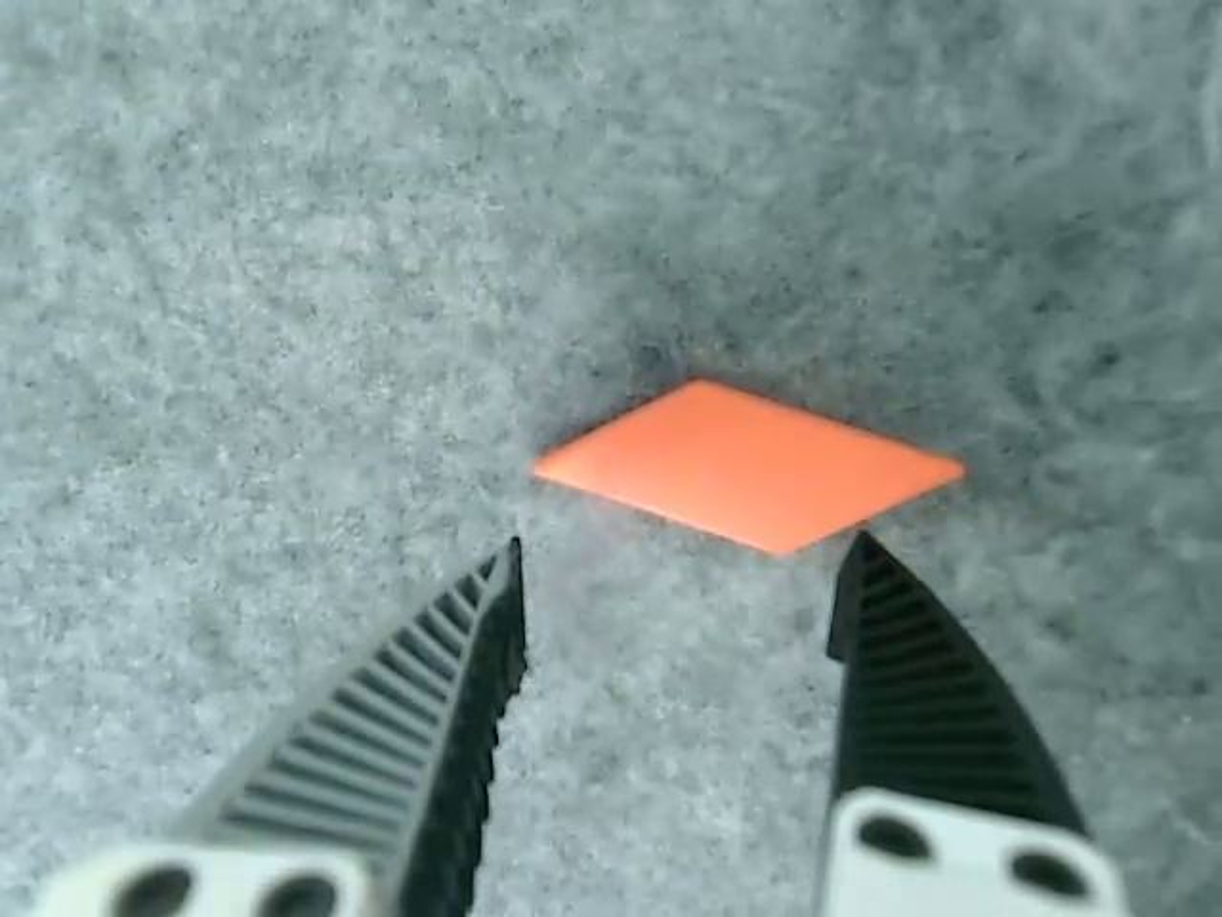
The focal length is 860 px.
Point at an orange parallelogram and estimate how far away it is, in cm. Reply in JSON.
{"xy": [739, 467], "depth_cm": 15.3}
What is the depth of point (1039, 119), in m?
0.14
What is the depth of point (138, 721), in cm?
18.2
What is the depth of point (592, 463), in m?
0.16
